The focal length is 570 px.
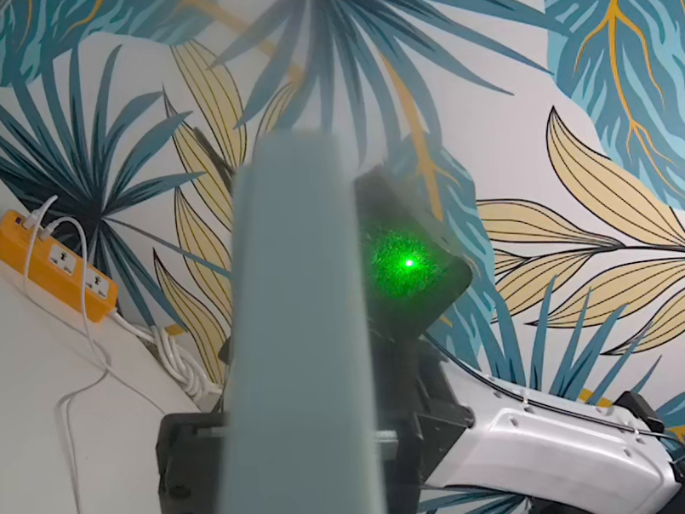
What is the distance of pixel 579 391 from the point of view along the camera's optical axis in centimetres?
78.7

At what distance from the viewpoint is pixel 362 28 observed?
26.64 inches

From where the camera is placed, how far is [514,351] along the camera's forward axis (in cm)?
77.4

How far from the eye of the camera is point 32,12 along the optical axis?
27.32 inches

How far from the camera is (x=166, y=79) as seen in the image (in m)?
0.71

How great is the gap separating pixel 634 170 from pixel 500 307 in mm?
213

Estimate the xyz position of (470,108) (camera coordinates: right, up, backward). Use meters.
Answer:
(0.147, 0.162, -0.690)

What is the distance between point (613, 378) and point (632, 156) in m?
0.27

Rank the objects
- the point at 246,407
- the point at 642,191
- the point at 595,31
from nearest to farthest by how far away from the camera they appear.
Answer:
the point at 246,407, the point at 595,31, the point at 642,191

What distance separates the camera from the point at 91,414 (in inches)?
23.55

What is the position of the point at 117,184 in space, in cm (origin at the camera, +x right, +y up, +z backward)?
(-30.7, 9.2, -74.9)

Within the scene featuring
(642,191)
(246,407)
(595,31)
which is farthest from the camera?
(642,191)

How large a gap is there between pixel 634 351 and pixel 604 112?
288mm

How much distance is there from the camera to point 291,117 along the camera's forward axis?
2.323 ft

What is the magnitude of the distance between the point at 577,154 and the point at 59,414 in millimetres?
636

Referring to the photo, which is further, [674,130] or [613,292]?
[613,292]

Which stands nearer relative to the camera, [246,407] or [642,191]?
[246,407]

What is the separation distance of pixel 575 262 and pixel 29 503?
2.125ft

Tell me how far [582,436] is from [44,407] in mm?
486

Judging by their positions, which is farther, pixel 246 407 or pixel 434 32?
pixel 434 32

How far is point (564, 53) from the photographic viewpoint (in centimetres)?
67.0

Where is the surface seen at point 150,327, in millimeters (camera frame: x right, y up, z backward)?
(-273, -93, -780)

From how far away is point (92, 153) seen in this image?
2.425ft
